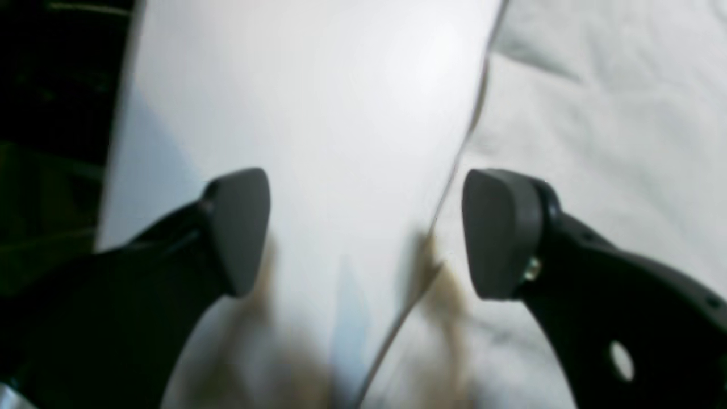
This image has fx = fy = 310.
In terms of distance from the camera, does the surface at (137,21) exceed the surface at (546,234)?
Yes
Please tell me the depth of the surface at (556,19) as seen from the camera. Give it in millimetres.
The surface at (556,19) sits 164 mm from the camera.
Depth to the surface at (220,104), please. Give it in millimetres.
From the viewpoint of this photo, the surface at (220,104) is 183 mm away.
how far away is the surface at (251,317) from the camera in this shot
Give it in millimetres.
The surface at (251,317) lies at roughly 191 mm from the camera.
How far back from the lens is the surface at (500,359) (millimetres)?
Measured from the camera, the surface at (500,359) is 182 mm away.
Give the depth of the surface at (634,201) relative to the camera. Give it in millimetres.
The range from the camera to the surface at (634,201) is 170 mm.
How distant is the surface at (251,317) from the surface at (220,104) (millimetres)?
The estimated distance from the surface at (251,317) to the surface at (220,104) is 131 mm.
